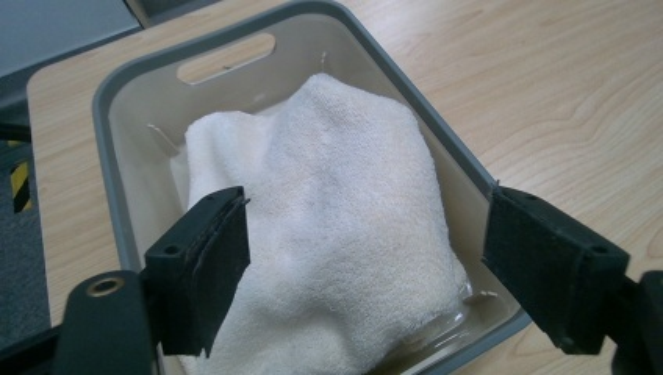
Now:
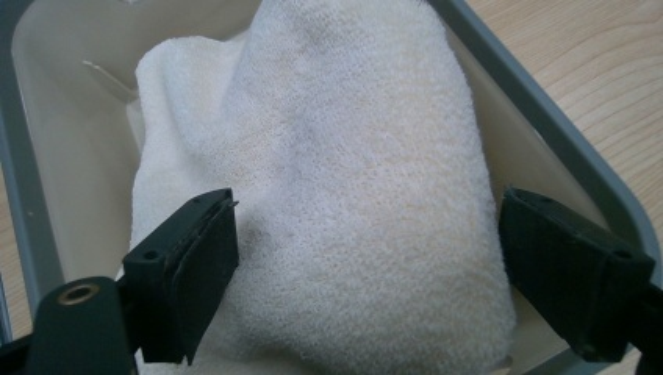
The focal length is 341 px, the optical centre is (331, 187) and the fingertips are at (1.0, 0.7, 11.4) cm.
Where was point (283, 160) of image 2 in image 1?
[313, 198]
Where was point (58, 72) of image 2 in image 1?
[132, 131]
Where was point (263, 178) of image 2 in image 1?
[298, 211]
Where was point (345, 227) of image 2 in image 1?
[360, 231]
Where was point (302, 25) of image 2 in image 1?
[327, 114]
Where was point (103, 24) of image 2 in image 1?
[169, 99]
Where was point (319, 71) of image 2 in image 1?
[339, 143]
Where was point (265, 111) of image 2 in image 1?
[299, 167]
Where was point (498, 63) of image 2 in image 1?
[452, 144]
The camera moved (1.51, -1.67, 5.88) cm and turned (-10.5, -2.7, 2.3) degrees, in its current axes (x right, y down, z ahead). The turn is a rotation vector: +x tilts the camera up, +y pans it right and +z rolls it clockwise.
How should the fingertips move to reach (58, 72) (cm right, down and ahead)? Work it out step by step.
Match in image 1: (132, 131)
Lens distortion: small
Without the rotation = (132, 131) rotated by (10.5, 2.7, -2.3) degrees = (141, 75)
Parallax in x = 141 − 58 = 83 px
Pixels from centre = 141 − 331 = -190 px
Depth = (focal length × move right − pixels from centre × move ahead) / parallax = (341 × 1.51 − (-190) × 5.88) / 83 = (514.91 − (-1117.2)) / 83 = 1632.11 / 83 = 19.7 cm
Right of the camera ≈ -16.0 cm
Down from the camera ≈ -6.8 cm
Offset = (right, down, depth) − fingertips = (-16.0, -6.8, 19.7) − (1.0, 0.7, 11.4) = (-17.0, -7.5, 8.3) cm
Between the fingers? no
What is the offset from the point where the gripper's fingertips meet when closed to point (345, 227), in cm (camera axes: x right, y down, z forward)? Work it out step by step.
Match in image 1: (360, 231)
Lens distortion: small
Without the rotation = (360, 231) rotated by (10.5, 2.7, -2.3) degrees = (377, 167)
Parallax in y = 167 − 227 = -60 px
Pixels from centre = 167 − 187 = -20 px
Depth = (focal length × move down − pixels from centre × move ahead) / parallax = (341 × (-1.67) − (-20) × 5.88) / (-60) = (-569.47 − (-117.6)) / (-60) = -451.87 / (-60) = 7.5 cm
Right of the camera = (x − centre x) × depth / focal length = (345 − 331) × 7.5 / 341 = 0.3 cm
Down from the camera = (y − centre y) × depth / focal length = (227 − 187) × 7.5 / 341 = 0.9 cm
Offset = (right, down, depth) − fingertips = (0.3, 0.9, 7.5) − (1.0, 0.7, 11.4) = (-0.7, 0.2, -3.9) cm
Between the fingers? maybe
